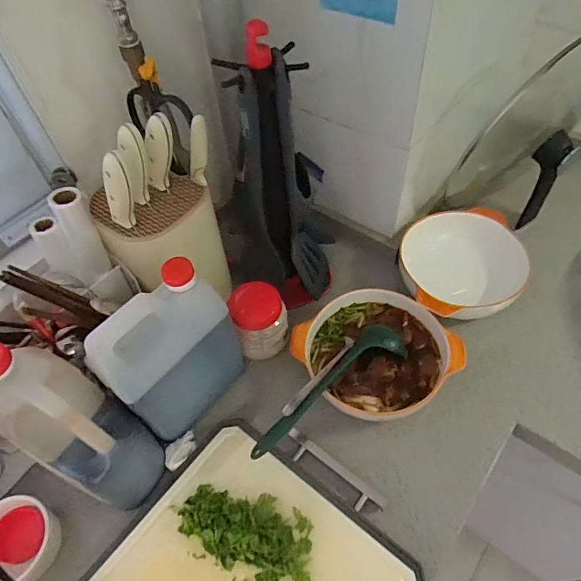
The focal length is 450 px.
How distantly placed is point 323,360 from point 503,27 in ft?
2.25

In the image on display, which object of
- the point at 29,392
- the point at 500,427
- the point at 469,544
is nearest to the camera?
the point at 29,392

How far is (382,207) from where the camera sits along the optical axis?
2.304ft

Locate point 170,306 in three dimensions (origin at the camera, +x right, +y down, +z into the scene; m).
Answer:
(-0.134, 0.018, 0.507)

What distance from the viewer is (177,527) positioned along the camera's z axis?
0.53 metres

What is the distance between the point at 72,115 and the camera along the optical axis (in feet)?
1.81

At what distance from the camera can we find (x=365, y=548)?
50.9cm

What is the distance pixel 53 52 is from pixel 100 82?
0.07m

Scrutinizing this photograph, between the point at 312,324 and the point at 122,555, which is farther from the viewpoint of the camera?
the point at 312,324

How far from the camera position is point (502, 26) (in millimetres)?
810

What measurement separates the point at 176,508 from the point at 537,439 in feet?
1.54

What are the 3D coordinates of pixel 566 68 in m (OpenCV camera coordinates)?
(0.403, -0.324, 0.658)

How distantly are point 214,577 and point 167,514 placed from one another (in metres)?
0.09

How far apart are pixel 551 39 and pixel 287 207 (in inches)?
23.66

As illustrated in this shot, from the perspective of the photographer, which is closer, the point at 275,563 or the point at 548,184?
the point at 275,563

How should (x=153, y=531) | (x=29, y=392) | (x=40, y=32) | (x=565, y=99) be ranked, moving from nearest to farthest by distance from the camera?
(x=29, y=392)
(x=40, y=32)
(x=153, y=531)
(x=565, y=99)

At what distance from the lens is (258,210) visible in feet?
2.03

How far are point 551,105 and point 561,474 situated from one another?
0.57m

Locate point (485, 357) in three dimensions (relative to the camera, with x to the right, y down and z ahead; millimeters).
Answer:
(282, 97, 653)

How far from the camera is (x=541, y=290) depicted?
2.328 feet

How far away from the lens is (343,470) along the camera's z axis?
569 mm

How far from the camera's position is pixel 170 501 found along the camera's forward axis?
550 millimetres
